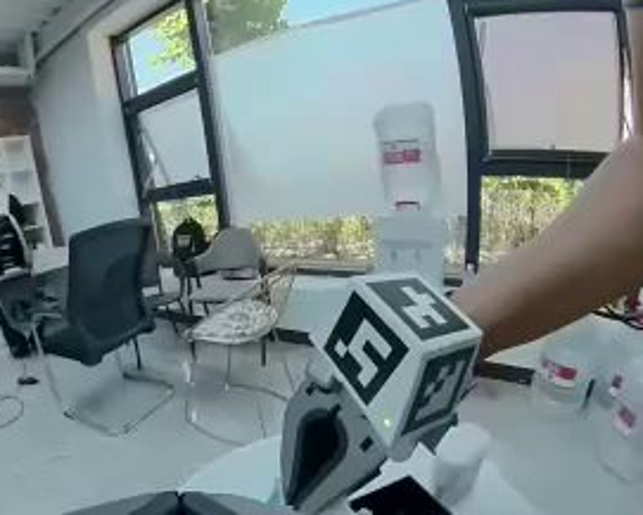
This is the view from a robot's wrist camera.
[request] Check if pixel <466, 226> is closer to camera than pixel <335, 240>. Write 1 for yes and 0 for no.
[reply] 1
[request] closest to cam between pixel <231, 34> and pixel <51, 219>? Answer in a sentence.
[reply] Pixel <231, 34> is nearer the lens.
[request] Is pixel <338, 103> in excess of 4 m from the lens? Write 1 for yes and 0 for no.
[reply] 0
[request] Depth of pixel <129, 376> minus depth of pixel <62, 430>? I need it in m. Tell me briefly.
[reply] 0.76 m.
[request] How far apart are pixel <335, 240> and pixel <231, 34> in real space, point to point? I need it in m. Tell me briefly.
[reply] 2.10 m
